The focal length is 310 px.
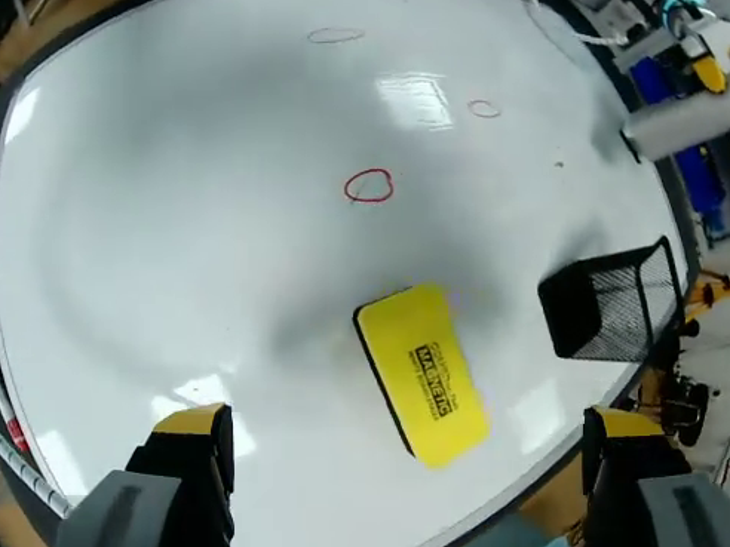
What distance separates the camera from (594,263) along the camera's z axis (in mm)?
204

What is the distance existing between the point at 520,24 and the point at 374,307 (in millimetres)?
453

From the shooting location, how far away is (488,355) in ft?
0.679

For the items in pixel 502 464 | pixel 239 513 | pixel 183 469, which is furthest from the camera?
pixel 502 464

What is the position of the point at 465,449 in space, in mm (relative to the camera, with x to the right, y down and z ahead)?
(59, 110, 165)

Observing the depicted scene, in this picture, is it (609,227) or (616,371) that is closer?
(616,371)

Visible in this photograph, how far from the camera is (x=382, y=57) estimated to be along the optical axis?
0.744 ft

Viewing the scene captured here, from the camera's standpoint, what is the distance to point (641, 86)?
92.4 cm

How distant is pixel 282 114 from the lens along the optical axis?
198mm

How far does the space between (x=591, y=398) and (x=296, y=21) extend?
1.495ft

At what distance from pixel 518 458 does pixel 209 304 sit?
0.254 meters

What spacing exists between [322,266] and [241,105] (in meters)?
0.134

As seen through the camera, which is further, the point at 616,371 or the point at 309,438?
the point at 616,371

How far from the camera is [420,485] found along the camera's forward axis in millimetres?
180

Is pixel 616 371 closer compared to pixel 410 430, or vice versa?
pixel 410 430

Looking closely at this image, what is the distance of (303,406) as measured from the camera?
173mm

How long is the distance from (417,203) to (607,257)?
0.536 feet

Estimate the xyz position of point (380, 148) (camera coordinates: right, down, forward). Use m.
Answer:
(0.009, -0.089, 0.211)

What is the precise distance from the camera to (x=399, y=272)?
0.200m

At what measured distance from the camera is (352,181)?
0.663 feet

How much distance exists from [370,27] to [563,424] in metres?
0.413

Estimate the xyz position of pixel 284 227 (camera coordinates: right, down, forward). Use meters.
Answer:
(-0.050, -0.028, 0.187)

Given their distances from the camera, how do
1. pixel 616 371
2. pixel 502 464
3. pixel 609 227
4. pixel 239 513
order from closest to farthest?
pixel 239 513, pixel 502 464, pixel 616 371, pixel 609 227
